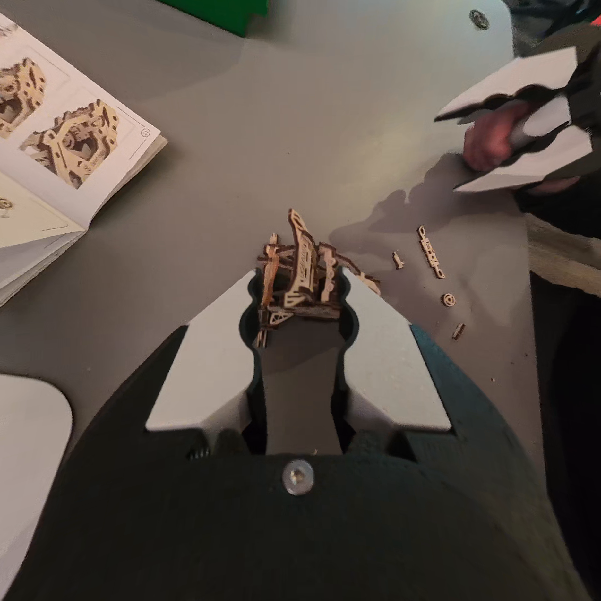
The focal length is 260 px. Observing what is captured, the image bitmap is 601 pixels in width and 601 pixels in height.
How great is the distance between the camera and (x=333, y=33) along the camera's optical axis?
0.284 meters

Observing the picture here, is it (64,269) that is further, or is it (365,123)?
(365,123)

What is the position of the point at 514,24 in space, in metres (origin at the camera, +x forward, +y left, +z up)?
(1.743, -1.458, 1.888)

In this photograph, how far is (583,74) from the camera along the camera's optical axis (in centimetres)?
18.9

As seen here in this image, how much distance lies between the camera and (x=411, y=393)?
69 millimetres

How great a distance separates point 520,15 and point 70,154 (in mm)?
3007

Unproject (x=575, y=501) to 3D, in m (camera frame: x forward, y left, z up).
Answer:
(0.240, -0.252, -0.184)

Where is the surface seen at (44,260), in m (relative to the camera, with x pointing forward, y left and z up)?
(0.167, 0.166, 0.026)

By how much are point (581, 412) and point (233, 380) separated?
35.9cm

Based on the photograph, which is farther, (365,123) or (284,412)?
(365,123)

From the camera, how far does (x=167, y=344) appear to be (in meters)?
0.085

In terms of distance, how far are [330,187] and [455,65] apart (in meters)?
0.280

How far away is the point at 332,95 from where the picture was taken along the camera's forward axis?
0.874ft

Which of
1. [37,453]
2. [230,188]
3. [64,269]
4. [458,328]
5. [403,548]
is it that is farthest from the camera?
[458,328]

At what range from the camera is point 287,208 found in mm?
226

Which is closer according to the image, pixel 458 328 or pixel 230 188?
pixel 230 188

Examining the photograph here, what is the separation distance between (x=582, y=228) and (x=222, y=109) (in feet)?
1.441

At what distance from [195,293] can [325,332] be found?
10.7cm

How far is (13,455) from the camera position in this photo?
0.145 meters

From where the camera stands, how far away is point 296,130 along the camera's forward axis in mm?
246

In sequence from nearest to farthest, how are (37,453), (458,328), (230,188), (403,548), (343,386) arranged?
(403,548)
(343,386)
(37,453)
(230,188)
(458,328)

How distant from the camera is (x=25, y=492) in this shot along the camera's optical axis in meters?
0.144

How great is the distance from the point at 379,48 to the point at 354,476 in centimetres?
42.2
